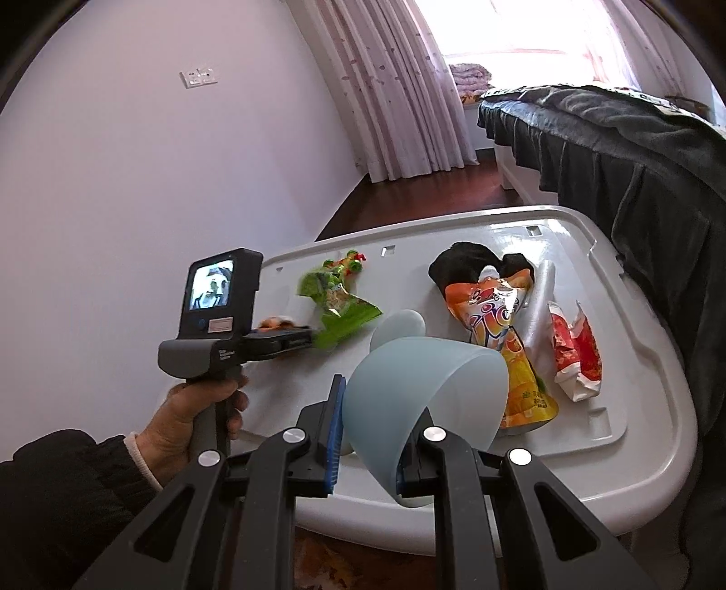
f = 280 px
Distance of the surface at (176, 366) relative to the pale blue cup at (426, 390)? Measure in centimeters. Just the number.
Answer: 19.6
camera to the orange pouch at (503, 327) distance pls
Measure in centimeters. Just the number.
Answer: 17.7
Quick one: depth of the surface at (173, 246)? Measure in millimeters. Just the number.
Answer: 617
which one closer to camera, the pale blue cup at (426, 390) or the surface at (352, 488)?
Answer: pale blue cup at (426, 390)
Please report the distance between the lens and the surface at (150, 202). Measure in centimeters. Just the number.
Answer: 53.1
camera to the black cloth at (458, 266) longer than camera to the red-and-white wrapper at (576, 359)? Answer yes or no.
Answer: yes
